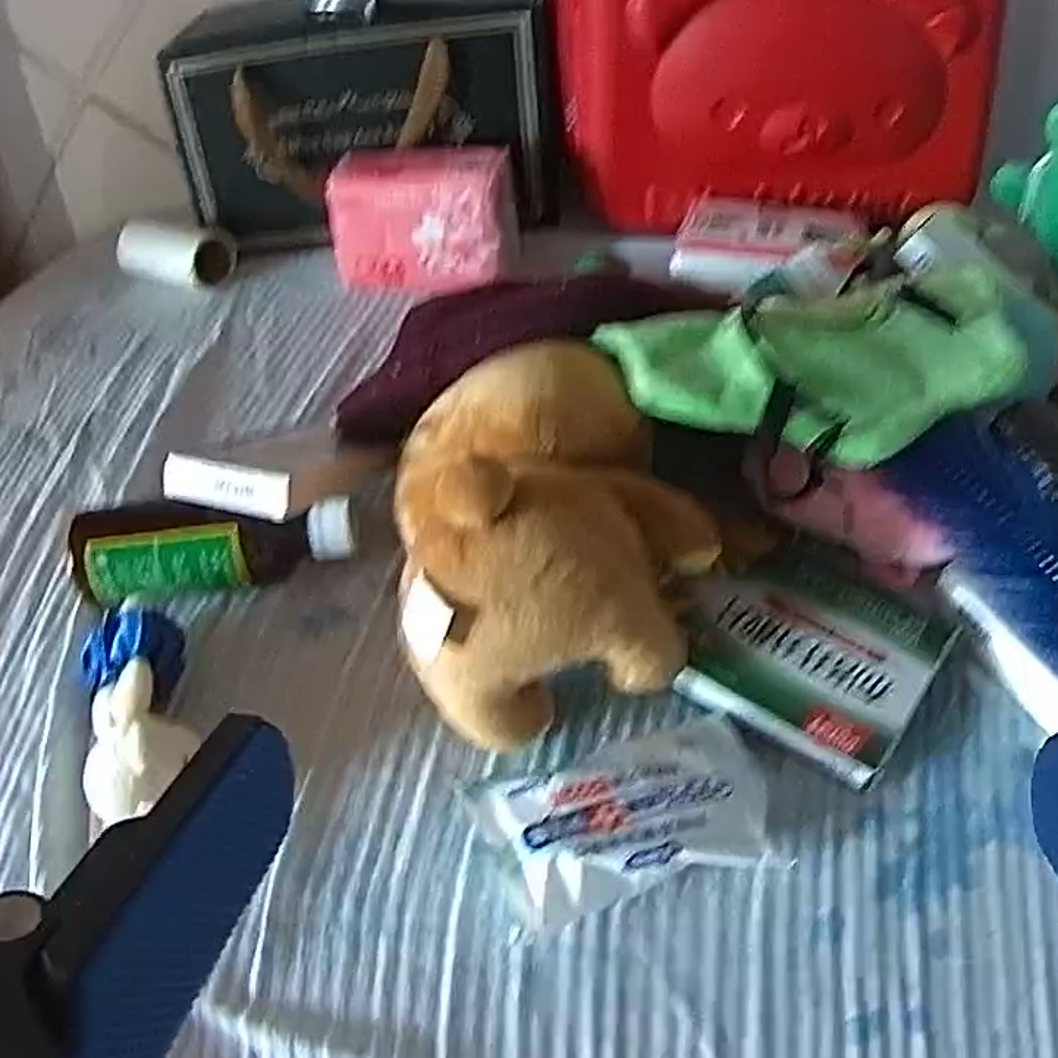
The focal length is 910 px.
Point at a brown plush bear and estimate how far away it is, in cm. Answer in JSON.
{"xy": [539, 530], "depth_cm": 29.4}
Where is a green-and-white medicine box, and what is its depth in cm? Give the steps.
Position in the image: (813, 671)
Endpoints: (688, 593), (916, 714)
Size in the image = √((916 - 688)² + (714 - 593)²) = 258 px
Physical size ≈ 10.9 cm
Distance from the camera = focal length · physical size / size in the image = 910 · 10.9 / 258 = 38.4 cm
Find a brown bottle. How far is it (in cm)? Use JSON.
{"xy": [200, 552], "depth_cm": 38.6}
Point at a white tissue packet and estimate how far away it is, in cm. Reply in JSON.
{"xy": [630, 804], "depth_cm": 30.7}
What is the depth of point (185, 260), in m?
0.588
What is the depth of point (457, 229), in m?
0.550
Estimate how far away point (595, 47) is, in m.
0.502
